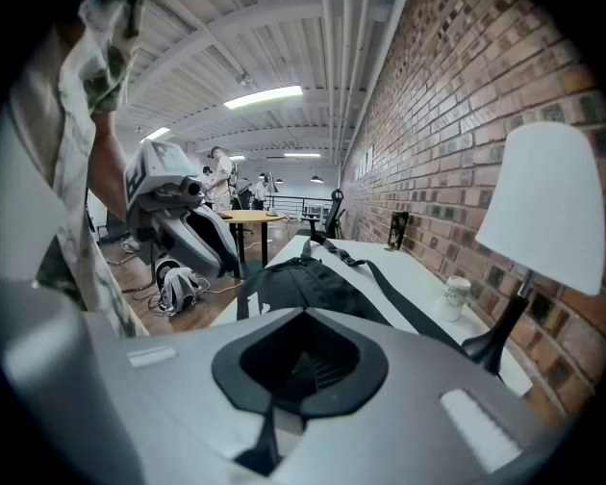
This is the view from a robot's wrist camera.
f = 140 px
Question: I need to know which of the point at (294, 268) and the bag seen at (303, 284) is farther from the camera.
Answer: point at (294, 268)

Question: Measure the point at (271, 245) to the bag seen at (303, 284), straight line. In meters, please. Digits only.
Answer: 2.65

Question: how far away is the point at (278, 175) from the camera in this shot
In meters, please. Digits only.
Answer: 4.68

